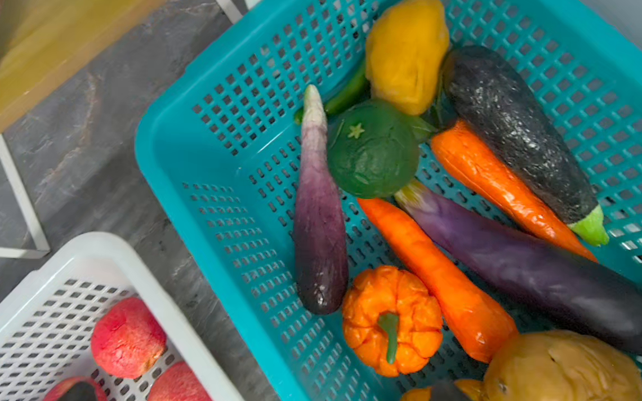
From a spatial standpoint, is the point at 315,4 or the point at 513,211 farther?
the point at 513,211

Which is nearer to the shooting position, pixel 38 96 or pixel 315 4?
pixel 38 96

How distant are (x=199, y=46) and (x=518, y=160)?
296mm

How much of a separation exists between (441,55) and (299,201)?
5.71 inches

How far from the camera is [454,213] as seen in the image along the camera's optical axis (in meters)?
0.29

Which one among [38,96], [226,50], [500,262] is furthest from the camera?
[500,262]

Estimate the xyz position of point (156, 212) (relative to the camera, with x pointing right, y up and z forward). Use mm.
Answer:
(-159, -11, 345)

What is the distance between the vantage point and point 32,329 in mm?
250

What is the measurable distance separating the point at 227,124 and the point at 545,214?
9.52 inches

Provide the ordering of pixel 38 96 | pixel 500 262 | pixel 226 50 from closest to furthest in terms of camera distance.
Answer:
1. pixel 38 96
2. pixel 226 50
3. pixel 500 262

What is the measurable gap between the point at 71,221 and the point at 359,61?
0.32m

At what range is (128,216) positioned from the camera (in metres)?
0.35

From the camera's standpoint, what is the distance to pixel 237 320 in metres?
0.22

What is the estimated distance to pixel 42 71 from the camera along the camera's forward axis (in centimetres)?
19.3

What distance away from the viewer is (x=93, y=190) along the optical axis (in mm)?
352

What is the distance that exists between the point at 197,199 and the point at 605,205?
0.925 feet

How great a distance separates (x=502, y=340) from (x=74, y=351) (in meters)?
0.33

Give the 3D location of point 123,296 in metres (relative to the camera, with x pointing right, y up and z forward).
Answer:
(-0.167, -0.076, 0.300)

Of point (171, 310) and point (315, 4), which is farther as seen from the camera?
point (315, 4)

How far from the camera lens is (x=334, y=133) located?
0.933 feet

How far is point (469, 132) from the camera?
30.1 cm

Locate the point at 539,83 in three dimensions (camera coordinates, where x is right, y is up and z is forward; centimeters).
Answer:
(14.4, 7.5, 28.1)

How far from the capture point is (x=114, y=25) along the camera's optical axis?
197 millimetres
